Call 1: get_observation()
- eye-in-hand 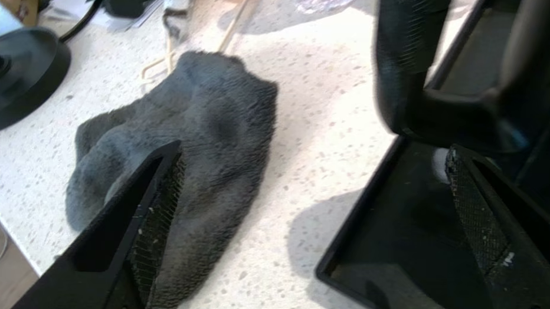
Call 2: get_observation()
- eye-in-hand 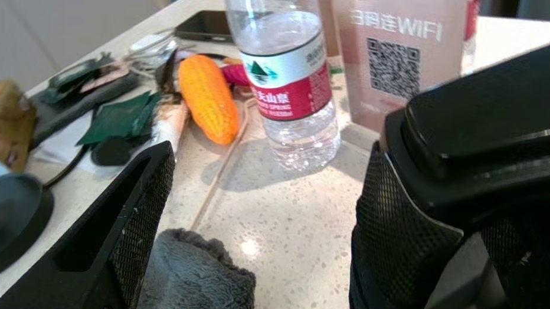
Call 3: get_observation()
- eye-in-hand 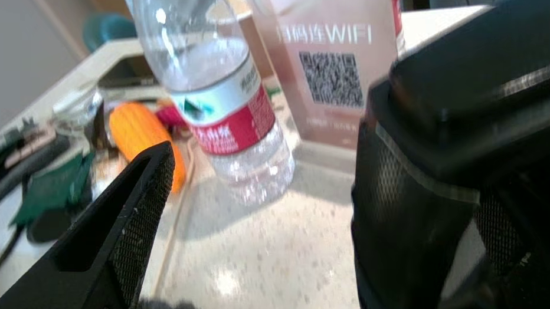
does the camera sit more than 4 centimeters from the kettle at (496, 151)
yes
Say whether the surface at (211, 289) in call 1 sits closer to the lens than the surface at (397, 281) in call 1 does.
no
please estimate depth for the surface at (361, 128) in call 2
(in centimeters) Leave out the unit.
35.2
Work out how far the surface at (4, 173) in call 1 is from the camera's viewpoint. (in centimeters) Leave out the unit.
32.0
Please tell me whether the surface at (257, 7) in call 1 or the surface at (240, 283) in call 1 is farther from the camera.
surface at (257, 7) in call 1
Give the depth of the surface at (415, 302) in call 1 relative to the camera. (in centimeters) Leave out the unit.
17.9
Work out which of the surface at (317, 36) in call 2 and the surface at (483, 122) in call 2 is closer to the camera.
surface at (483, 122) in call 2
